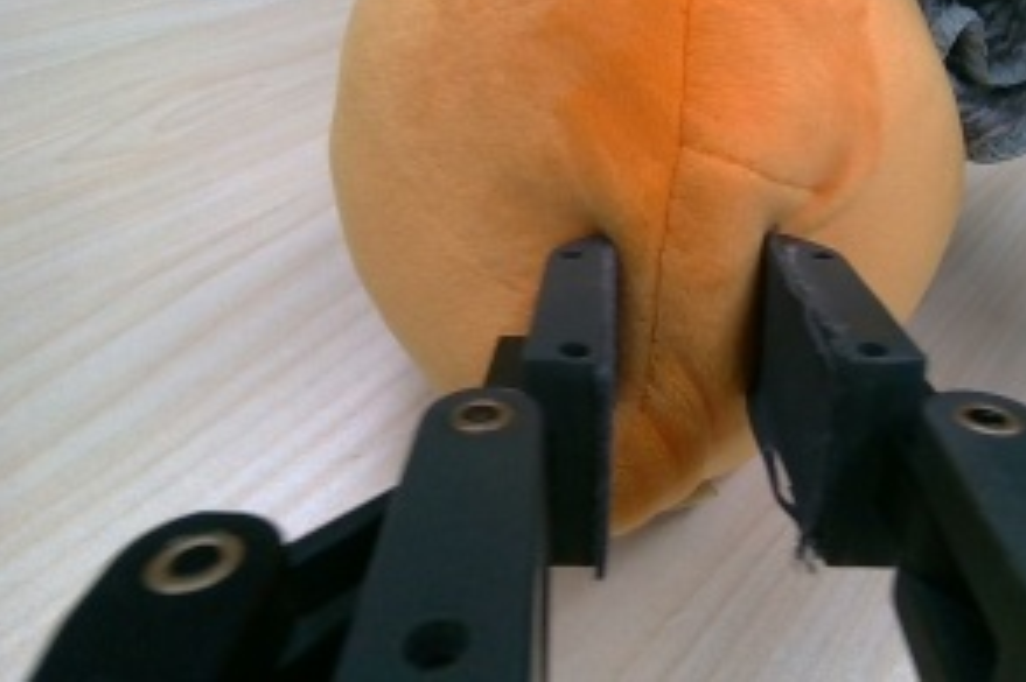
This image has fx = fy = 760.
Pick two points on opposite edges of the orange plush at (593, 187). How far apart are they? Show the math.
Real span ≈ 10.0 cm
Endpoints: (337, 187), (957, 187)
Span in pixels = 957 - 337 = 620 px
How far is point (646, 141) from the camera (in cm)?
9.5
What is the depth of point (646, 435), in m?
0.100
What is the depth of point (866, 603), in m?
0.152
